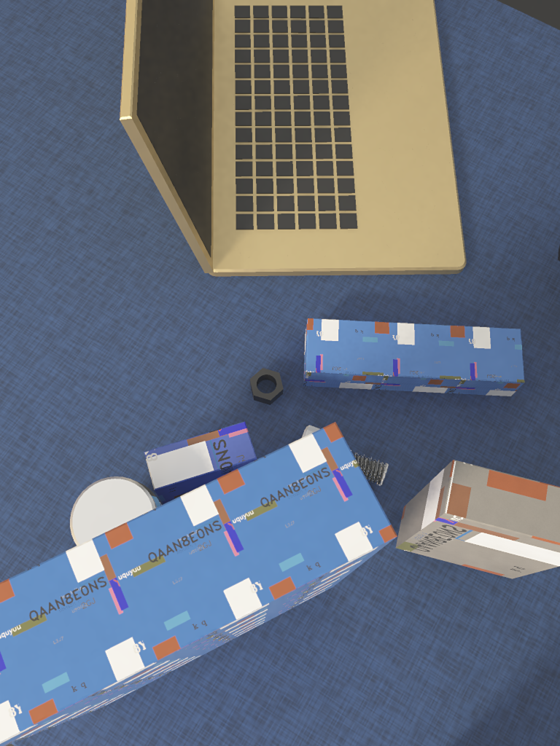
viewer distance to the point at (x=214, y=143) (cm)	71.7
estimated depth of the point at (x=311, y=191) (cm)	70.1
depth of the box at (x=484, y=521) (cm)	44.7
distance from the box at (x=484, y=521) to the laptop at (x=297, y=133) (cm)	43.3
the point at (x=137, y=649) depth from viewpoint (cm)	29.9
